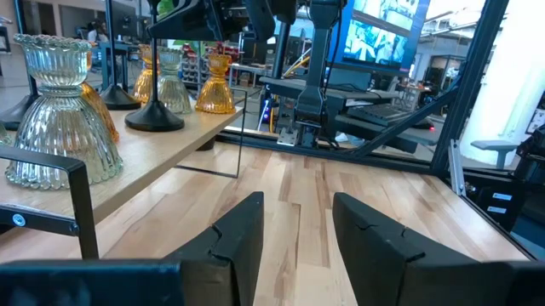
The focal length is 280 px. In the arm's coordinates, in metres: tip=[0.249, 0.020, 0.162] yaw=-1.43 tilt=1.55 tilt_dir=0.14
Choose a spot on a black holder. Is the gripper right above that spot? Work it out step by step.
Black holder: pixel (152, 119)
Where the gripper would land: below the image
Offset right in the image ≈ -0.189 m
Offset up in the image ≈ 0.311 m
Image right, in the arm's axes = (cos(yaw), sin(yaw)) = (cos(-1.43), sin(-1.43)) = (0.140, -0.990)
Image up, in the arm's axes = (-sin(yaw), cos(yaw)) = (0.990, 0.140)
Move = offset right · image right + offset up · image up = -0.189 · (0.140, -0.990) + 0.311 · (0.990, 0.140) = (0.281, 0.231) m
Goal = tip + move = (0.249, 0.020) + (0.281, 0.231) = (0.530, 0.251) m
Distance to move = √(0.281² + 0.231²) = 0.364 m
Lined up (within 0.02 m)? 0.364 ≥ 0.02, so no
